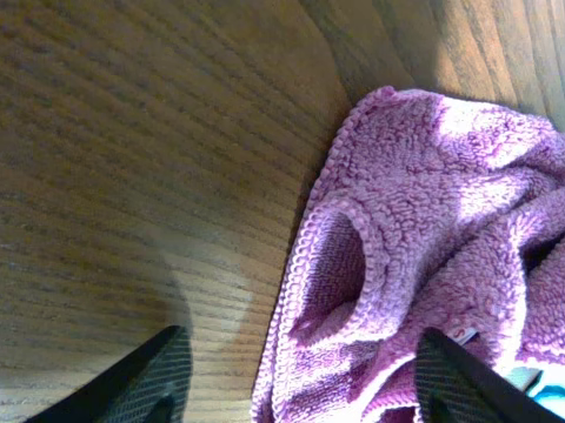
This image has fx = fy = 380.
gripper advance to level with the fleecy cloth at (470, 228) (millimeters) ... 32
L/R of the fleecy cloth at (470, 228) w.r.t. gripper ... right
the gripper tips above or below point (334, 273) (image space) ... below
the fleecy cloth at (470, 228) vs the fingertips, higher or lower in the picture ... higher
